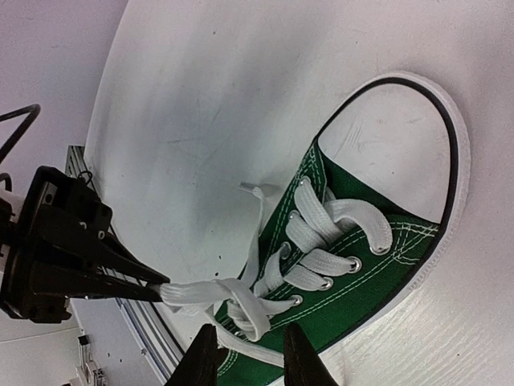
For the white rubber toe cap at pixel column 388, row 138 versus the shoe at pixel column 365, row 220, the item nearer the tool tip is the shoe.
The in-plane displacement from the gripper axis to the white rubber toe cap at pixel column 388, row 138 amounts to 55 mm right and 62 mm up.
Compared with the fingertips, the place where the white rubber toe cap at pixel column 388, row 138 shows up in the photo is higher.
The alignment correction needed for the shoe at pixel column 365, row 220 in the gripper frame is 45 mm right and 30 mm up.
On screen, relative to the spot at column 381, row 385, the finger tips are higher.
